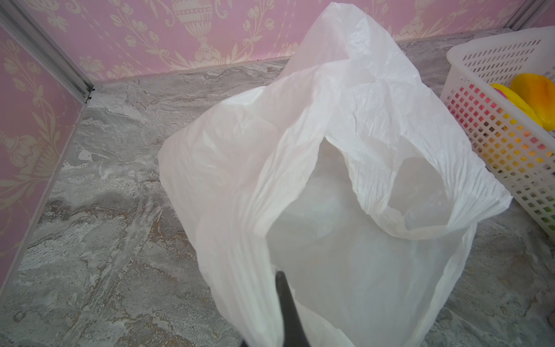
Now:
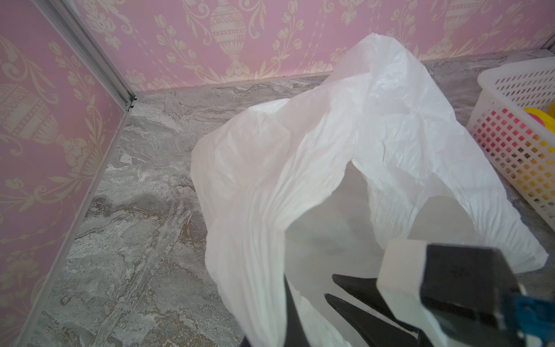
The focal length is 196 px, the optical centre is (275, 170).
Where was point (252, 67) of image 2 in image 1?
[223, 50]
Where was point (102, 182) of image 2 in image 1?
[57, 183]
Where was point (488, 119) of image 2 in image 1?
[457, 95]
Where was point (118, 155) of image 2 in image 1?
[76, 151]
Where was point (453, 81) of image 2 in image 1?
[424, 61]
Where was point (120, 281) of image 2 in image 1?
[84, 289]
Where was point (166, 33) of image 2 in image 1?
[122, 13]
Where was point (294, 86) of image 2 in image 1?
[268, 70]
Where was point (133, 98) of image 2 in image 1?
[91, 88]
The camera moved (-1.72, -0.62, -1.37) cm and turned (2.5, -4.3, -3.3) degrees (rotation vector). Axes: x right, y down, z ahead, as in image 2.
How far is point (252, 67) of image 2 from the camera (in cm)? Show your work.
In image 1: (223, 50)
Lens distortion: small, but non-square pixels can throw off triangulation
Estimated depth ≈ 53.0 cm
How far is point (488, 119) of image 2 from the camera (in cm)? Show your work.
In image 1: (457, 95)
Lens distortion: small
Without the rotation = (457, 95) rotated by (-2.5, 4.3, 3.3) degrees = (488, 111)
Disparity in y = 111 - 119 = -8 px, too small to triangulate
Estimated depth ≈ 33.6 cm
